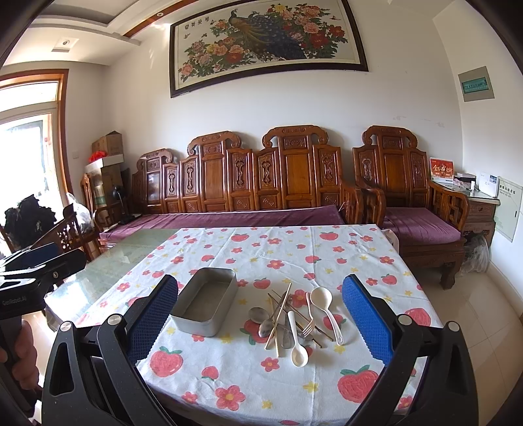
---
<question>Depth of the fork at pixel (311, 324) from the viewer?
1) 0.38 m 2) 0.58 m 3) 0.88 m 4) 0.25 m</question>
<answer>1)</answer>
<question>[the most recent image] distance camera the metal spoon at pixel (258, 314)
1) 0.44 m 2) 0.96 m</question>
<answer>1)</answer>
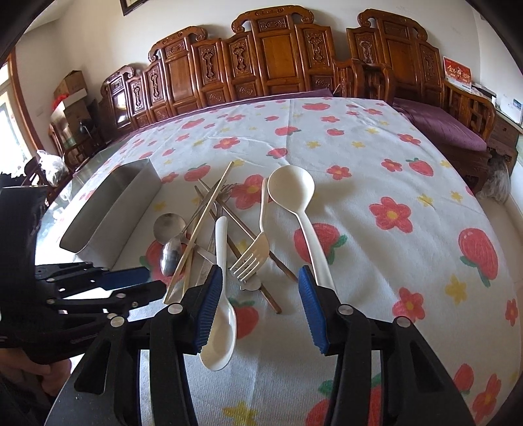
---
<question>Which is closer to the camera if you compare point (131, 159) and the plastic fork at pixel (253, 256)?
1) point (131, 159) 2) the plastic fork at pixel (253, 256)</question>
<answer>2)</answer>
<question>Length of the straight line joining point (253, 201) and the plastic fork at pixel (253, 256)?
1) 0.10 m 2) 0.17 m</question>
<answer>1)</answer>
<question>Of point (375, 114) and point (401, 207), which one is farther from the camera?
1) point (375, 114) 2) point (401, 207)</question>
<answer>1)</answer>
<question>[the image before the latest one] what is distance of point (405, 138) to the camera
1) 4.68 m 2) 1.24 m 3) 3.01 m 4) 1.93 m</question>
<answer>2)</answer>
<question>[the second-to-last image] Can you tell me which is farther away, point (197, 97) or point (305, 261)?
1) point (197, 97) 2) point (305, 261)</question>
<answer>1)</answer>
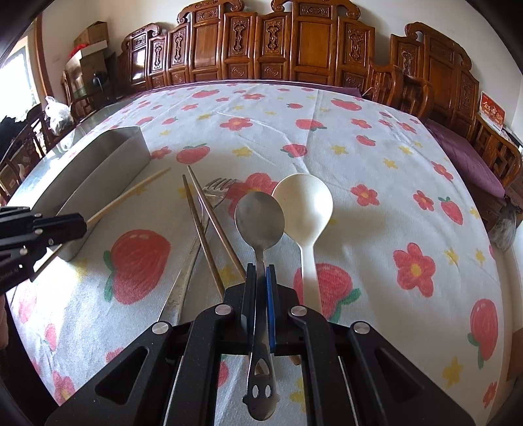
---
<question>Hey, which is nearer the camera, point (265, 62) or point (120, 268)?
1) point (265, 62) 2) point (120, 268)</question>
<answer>2)</answer>
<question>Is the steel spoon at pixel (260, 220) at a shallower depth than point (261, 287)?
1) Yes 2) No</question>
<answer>2)</answer>
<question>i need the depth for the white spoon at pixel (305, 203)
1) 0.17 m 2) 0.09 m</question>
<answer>1)</answer>
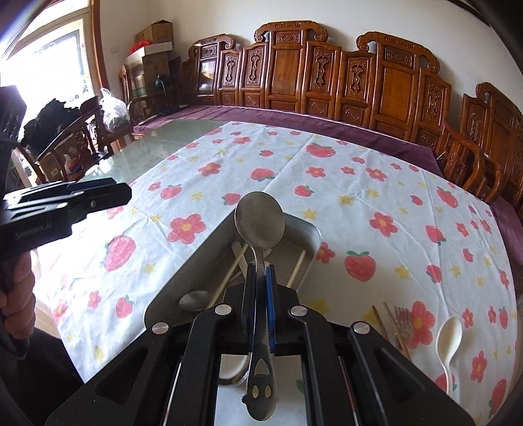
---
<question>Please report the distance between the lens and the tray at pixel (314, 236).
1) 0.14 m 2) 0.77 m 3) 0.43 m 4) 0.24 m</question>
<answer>4)</answer>
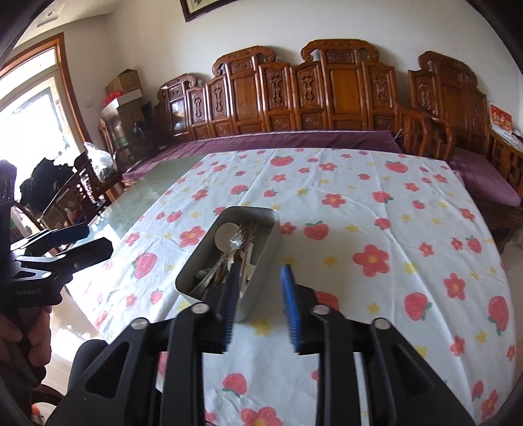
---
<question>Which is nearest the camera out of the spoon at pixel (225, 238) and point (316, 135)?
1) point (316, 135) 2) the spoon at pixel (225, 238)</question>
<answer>2)</answer>
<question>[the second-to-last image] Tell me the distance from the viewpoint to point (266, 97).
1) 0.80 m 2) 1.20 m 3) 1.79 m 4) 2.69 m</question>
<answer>2)</answer>
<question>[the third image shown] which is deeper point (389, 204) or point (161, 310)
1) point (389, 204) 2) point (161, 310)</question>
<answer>1)</answer>
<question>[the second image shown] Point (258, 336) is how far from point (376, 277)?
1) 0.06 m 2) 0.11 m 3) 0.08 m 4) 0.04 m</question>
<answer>2)</answer>
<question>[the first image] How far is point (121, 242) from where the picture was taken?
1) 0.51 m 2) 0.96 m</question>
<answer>2)</answer>
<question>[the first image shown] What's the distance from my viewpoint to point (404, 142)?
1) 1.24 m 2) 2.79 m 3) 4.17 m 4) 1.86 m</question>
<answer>1)</answer>
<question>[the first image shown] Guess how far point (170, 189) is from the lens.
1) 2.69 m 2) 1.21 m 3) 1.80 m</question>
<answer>3)</answer>
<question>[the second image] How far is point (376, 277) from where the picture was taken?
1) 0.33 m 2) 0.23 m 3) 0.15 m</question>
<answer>3)</answer>
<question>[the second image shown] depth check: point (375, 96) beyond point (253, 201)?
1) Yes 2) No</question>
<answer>1)</answer>
